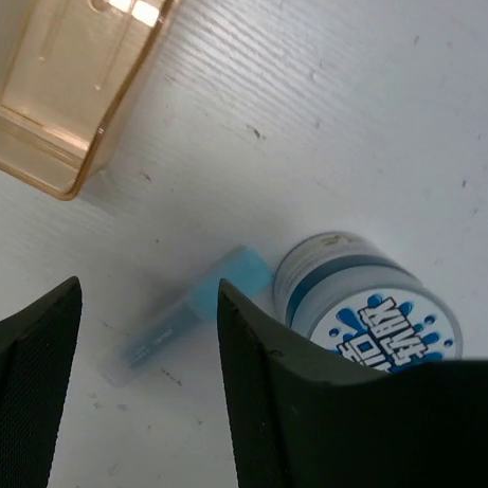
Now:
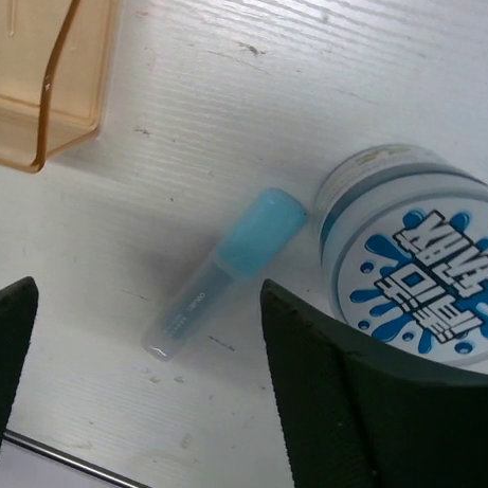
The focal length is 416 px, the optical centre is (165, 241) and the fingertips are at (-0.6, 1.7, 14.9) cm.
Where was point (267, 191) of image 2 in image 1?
[242, 249]
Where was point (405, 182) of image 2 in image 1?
[369, 270]
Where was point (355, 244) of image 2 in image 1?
[329, 313]
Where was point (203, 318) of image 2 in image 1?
[163, 353]
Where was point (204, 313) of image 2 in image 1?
[165, 349]
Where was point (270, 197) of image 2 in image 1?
[244, 254]
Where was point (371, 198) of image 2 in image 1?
[342, 278]
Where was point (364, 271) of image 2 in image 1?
[331, 335]
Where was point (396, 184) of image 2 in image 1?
[362, 271]
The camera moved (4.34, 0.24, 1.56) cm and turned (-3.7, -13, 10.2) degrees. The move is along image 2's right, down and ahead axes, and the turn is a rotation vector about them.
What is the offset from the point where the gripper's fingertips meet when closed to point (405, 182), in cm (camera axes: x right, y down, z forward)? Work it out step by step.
Same point in image 1: (369, 270)
Lens distortion: small
Without the rotation = (369, 270) rotated by (3.7, 13, -10.2) degrees = (503, 194)
Disparity in x = 503 − 405 = 98 px
Pixels from centre = 503 − 165 = 338 px
Depth = (focal length × move right − pixels from centre × move ahead) ÷ disparity = (416 × 4.34 − 338 × 1.56) ÷ 98 = (1805.44 − 527.28) ÷ 98 = 1278.16 ÷ 98 = 13.0 cm
Right of the camera = (x − centre x) × depth ÷ focal length = (405 − 165) × 13.0 ÷ 416 = 7.5 cm
Down from the camera = (y − centre y) × depth ÷ focal length = (182 − 241) × 13.0 ÷ 416 = -1.8 cm
Offset = (right, down, depth) − fingertips = (7.5, -1.8, 13.0) − (-0.6, 1.7, 14.9) = (8.1, -3.5, -1.9) cm
Between the fingers? no
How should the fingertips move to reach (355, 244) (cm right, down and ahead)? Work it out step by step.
Same point in image 1: (329, 313)
Lens distortion: small
Without the rotation = (329, 313) rotated by (3.7, 13, -10.2) degrees = (458, 250)
Disparity in x = 458 − 355 = 103 px
Pixels from centre = 458 − 165 = 293 px
Depth = (focal length × move right − pixels from centre × move ahead) ÷ disparity = (416 × 4.34 − 293 × 1.56) ÷ 103 = (1805.44 − 457.08) ÷ 103 = 1348.36 ÷ 103 = 13.1 cm
Right of the camera = (x − centre x) × depth ÷ focal length = (355 − 165) × 13.1 ÷ 416 = 6.0 cm
Down from the camera = (y − centre y) × depth ÷ focal length = (244 − 241) × 13.1 ÷ 416 = 0.1 cm
Offset = (right, down, depth) − fingertips = (6.0, 0.1, 13.1) − (-0.6, 1.7, 14.9) = (6.6, -1.6, -1.8) cm
Between the fingers? no
